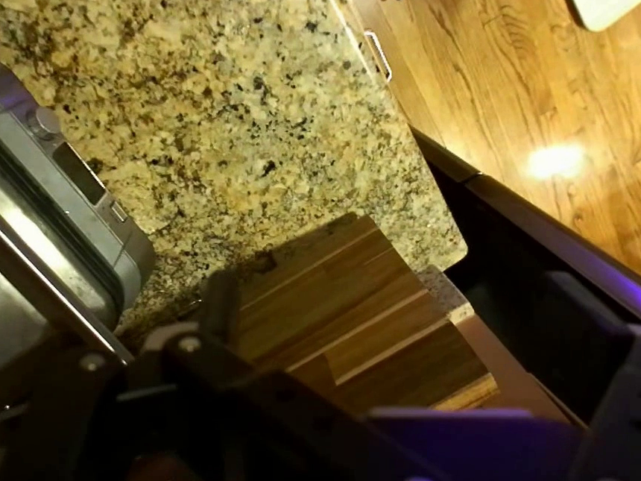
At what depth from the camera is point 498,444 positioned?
9.1cm

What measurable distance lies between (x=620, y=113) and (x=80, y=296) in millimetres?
1856

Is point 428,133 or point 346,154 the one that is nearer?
point 346,154

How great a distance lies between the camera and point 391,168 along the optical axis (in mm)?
673

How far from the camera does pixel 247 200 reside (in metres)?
0.649

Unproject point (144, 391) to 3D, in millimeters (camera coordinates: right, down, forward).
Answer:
(-36, 31, 108)

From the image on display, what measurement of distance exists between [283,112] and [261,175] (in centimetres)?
7.8

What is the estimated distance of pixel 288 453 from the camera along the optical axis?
0.081m

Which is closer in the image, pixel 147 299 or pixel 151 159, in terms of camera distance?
pixel 151 159

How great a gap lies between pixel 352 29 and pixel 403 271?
26.9 centimetres

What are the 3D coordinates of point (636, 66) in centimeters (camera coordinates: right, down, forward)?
(98.8, -54.4, 178.9)

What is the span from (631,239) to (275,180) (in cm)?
188.4

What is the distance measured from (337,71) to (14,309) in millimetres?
409

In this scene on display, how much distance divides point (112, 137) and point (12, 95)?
0.350ft

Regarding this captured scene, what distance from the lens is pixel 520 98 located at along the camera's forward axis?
1.735 m

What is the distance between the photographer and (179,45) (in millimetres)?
563

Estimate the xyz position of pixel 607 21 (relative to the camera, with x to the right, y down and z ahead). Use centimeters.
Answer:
(34.3, -26.3, 68.4)

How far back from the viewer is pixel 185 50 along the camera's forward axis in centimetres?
56.6

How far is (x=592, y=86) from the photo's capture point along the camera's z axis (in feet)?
5.839

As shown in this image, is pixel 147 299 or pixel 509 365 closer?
pixel 509 365

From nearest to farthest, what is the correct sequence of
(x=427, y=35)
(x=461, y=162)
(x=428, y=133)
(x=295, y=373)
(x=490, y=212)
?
(x=295, y=373) < (x=490, y=212) < (x=461, y=162) < (x=427, y=35) < (x=428, y=133)

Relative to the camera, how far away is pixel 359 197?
681mm

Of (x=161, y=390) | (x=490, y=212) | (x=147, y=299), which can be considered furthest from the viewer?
(x=490, y=212)
